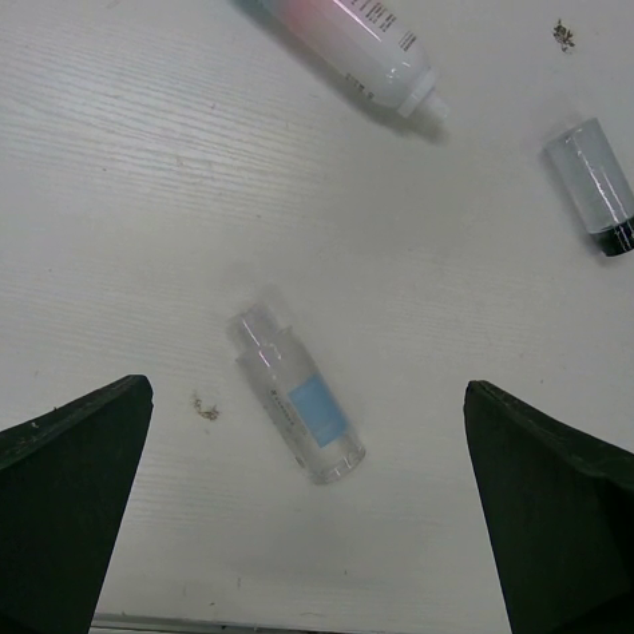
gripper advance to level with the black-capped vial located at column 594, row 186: 21.1 centimetres.
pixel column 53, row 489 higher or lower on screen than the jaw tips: Lower.
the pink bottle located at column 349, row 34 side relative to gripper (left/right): Right.
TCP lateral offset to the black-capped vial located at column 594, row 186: 18.4 centimetres to the right.
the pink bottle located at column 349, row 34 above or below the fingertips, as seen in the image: Above.
